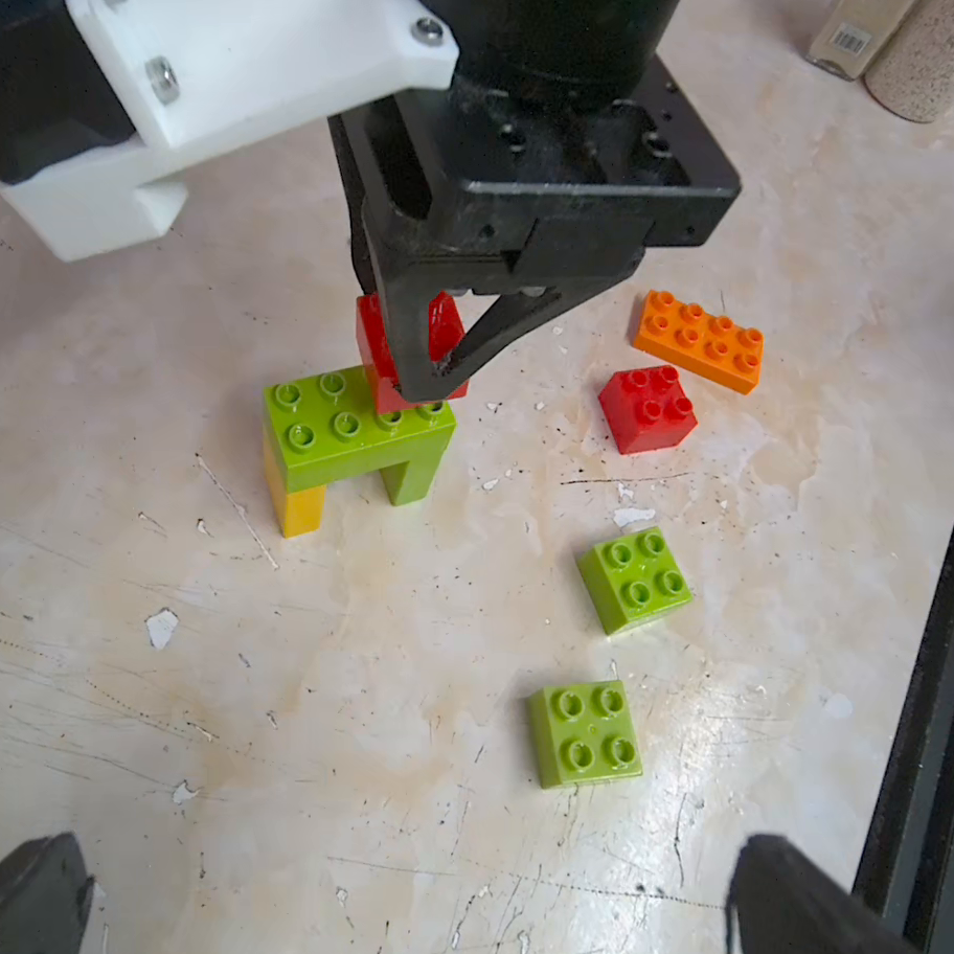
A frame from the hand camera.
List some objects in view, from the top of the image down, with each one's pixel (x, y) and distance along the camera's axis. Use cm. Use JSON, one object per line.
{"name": "green toy brick", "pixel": [324, 429], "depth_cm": 24.2}
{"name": "green toy brick", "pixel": [630, 581], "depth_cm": 28.0}
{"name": "green toy brick", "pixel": [582, 733], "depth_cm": 25.0}

